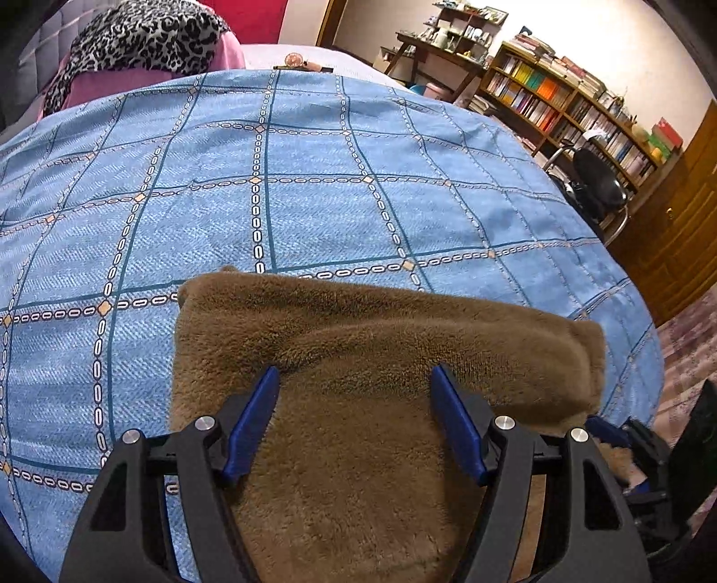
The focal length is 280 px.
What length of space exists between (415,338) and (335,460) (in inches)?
2.43

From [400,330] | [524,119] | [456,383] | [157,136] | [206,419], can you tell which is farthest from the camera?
[524,119]

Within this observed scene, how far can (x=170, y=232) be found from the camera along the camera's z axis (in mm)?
193

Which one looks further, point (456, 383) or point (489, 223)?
point (489, 223)

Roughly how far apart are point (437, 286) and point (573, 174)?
204.7cm

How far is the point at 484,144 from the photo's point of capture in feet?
1.686

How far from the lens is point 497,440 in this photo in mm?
65

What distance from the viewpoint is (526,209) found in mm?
411

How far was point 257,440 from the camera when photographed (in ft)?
0.251

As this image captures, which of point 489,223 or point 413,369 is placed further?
point 489,223

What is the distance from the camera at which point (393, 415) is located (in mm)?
101

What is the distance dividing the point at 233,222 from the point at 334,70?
1.564 meters

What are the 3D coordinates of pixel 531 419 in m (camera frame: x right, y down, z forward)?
(0.091, 0.064, 0.112)

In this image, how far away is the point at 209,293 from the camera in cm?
11.5

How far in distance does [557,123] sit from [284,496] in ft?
8.066

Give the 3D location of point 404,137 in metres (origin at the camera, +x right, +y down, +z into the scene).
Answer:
(0.082, -0.271, 0.409)

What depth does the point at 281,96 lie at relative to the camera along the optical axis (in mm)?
359
